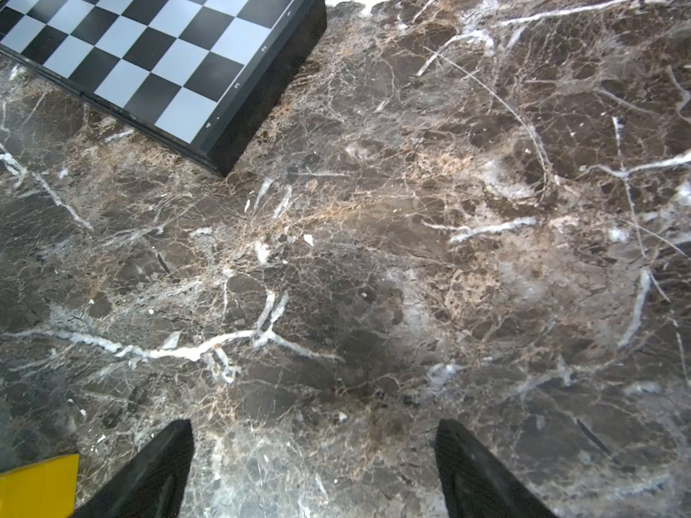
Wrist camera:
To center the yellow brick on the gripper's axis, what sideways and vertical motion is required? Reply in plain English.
14.0 centimeters left and 6.7 centimeters down in the gripper's own frame.
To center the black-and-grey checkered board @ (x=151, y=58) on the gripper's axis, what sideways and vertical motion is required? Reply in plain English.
11.8 centimeters left and 11.9 centimeters up in the gripper's own frame.
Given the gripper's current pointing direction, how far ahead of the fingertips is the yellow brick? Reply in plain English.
Estimated 2.0 centimeters.
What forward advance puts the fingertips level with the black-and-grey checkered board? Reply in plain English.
18.8 centimeters.
